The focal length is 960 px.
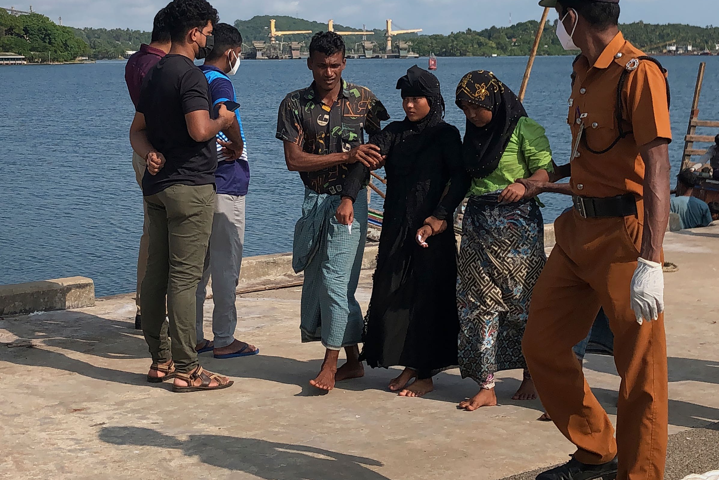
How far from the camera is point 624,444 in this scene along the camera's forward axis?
3.53 m

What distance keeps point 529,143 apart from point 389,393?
5.36 feet

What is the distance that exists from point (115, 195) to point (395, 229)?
20577 mm

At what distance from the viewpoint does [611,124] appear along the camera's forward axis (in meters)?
3.60

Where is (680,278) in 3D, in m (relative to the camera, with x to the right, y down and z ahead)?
(2.81, 0.34, 8.44)

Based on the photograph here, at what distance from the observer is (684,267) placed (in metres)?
8.95

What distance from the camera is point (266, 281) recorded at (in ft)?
28.8

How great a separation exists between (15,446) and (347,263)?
2.07 metres

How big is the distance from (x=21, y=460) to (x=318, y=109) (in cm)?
253

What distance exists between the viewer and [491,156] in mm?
5150

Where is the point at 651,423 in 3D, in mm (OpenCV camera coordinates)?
(1058, 666, 3484)

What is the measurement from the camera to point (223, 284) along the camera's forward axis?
6.19 meters

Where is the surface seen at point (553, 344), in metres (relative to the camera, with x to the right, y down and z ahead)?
(0.77, 0.41, 3.80)

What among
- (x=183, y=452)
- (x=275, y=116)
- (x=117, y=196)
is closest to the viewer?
(x=183, y=452)

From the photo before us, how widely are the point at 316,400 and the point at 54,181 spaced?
2421 centimetres

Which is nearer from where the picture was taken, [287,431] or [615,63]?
[615,63]

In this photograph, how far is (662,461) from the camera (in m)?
3.50

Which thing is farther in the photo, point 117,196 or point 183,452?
point 117,196

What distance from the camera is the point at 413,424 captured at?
4971mm

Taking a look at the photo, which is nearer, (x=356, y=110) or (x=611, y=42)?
(x=611, y=42)

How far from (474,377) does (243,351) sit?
176cm

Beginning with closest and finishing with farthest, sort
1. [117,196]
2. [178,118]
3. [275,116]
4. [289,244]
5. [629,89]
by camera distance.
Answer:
[629,89] → [178,118] → [289,244] → [117,196] → [275,116]

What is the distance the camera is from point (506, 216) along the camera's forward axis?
5192 millimetres
